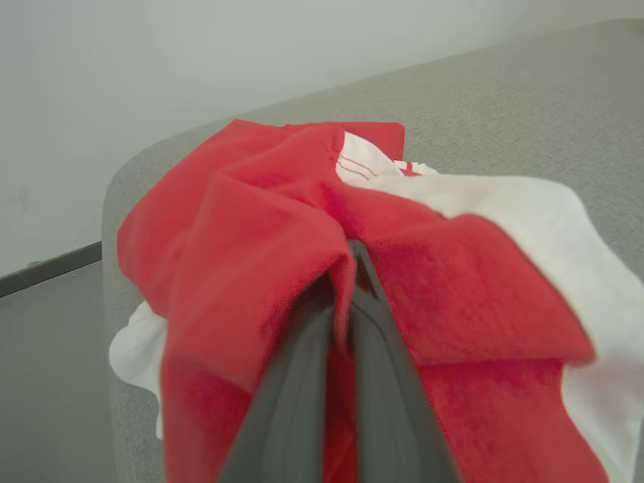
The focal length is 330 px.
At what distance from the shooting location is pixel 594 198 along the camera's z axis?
0.26m

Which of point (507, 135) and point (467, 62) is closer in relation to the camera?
point (507, 135)

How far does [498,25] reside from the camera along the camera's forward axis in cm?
79.8

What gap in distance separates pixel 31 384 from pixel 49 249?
0.896 feet

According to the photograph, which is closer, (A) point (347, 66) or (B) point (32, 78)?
(B) point (32, 78)

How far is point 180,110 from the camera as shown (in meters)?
0.63

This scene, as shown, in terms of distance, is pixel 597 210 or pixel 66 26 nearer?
pixel 597 210

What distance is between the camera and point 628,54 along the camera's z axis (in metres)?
0.40

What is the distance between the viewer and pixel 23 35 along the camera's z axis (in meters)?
0.47

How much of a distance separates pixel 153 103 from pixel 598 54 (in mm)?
673

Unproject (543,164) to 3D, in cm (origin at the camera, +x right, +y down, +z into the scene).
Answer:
(19.3, -6.7, 28.8)

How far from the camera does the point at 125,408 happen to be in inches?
7.09

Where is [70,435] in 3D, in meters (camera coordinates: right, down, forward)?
(-0.438, 0.337, 0.533)

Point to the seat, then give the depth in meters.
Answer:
(565, 113), 0.338 meters

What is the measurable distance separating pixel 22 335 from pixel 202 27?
2.367 ft

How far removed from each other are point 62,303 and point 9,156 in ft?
1.12

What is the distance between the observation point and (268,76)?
0.66 metres

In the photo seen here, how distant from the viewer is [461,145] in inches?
12.28
